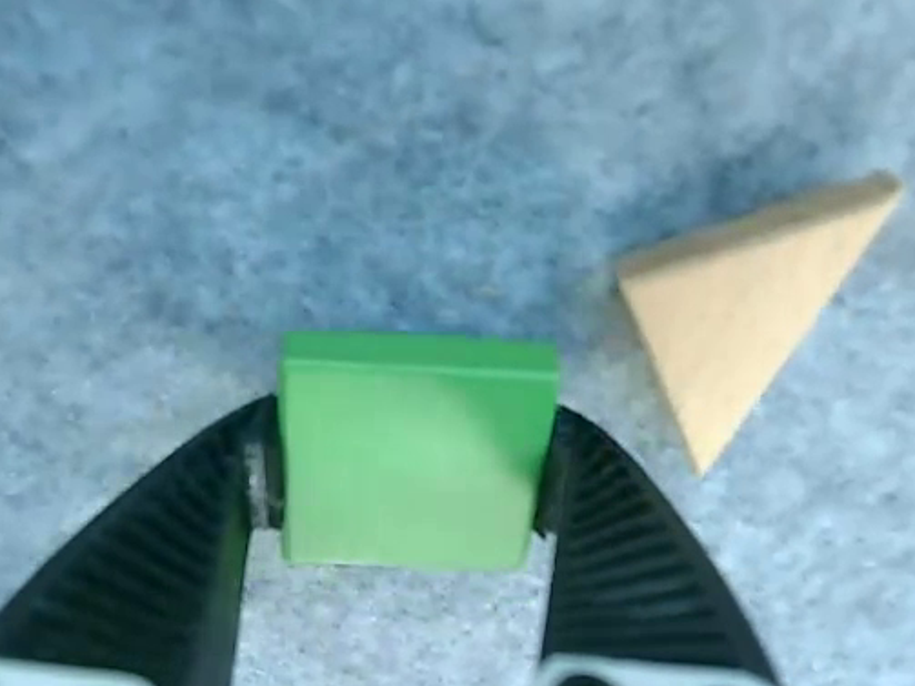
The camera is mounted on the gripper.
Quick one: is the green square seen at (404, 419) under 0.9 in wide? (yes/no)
No.
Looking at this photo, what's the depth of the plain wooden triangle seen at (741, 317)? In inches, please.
About 4.3 in.
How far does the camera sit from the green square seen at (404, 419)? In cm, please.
About 10.7 cm.
